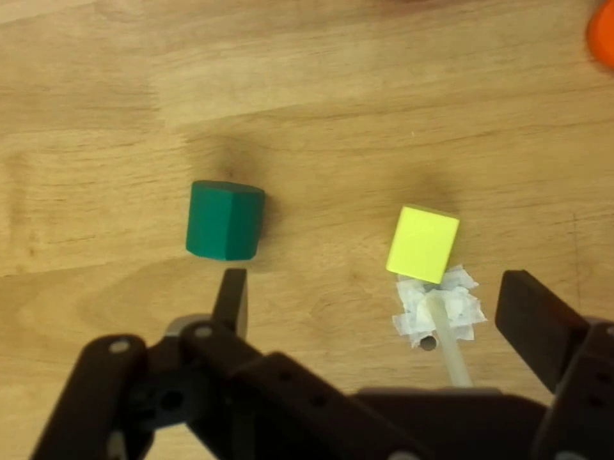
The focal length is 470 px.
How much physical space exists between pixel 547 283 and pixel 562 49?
0.121 meters

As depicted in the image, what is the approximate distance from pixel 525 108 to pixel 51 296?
0.302 m

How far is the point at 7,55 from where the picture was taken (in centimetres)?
27.6

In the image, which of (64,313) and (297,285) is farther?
(64,313)

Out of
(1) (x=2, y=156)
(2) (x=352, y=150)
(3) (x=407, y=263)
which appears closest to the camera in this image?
(3) (x=407, y=263)

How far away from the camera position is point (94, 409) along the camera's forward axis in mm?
86

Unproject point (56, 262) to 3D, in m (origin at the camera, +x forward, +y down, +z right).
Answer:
(0.294, 0.021, -0.161)

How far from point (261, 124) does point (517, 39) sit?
139mm

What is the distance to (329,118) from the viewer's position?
26.0 cm

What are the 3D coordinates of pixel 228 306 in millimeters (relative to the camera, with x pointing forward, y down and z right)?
(128, 21, -22)

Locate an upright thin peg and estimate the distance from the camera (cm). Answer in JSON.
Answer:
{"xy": [449, 349], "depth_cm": 22.0}

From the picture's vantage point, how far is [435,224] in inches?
9.15

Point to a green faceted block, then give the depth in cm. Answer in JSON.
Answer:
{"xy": [226, 221], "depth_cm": 23.7}

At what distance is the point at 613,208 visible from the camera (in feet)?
0.825

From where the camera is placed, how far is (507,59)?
0.805ft

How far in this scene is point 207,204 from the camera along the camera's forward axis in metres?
0.238

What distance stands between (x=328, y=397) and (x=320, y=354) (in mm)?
202

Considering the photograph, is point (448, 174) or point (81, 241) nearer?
point (448, 174)

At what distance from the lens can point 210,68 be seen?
26.3 cm

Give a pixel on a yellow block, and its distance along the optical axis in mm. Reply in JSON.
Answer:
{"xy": [423, 244], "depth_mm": 235}
